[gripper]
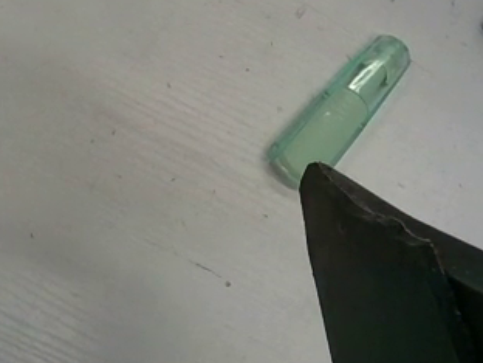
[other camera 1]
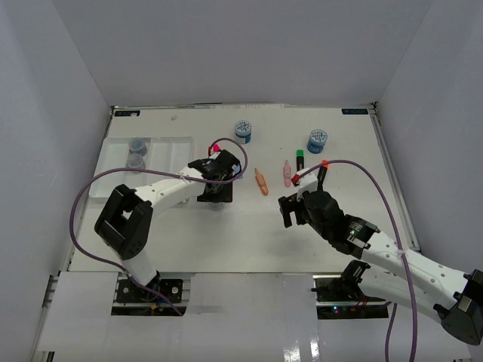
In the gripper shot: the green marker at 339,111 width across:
24 millimeters.
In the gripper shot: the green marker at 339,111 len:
86 millimeters.
